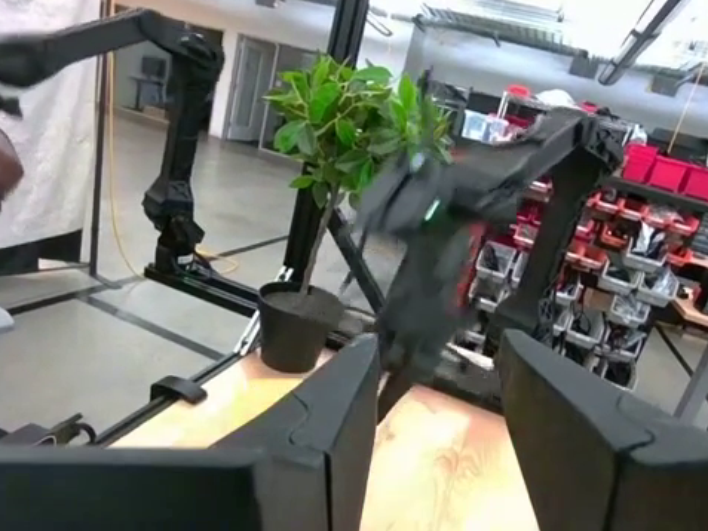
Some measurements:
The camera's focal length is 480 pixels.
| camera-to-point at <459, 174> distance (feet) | 1.4 |
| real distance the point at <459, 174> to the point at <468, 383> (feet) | 1.3 |
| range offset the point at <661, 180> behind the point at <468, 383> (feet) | 4.1 |
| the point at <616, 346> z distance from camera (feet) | 7.1 |
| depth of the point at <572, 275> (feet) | 7.3 |
